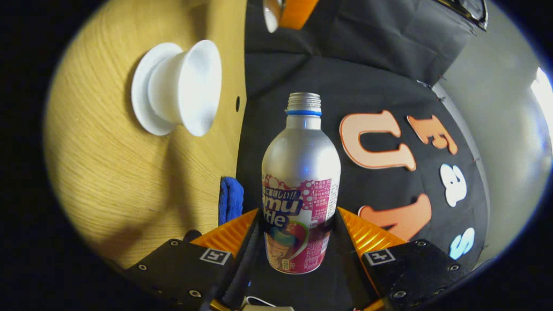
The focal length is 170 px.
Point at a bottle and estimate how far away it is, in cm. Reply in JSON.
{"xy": [301, 162], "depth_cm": 10.4}
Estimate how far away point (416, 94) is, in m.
0.869
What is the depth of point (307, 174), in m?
0.102
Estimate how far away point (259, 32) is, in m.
0.664
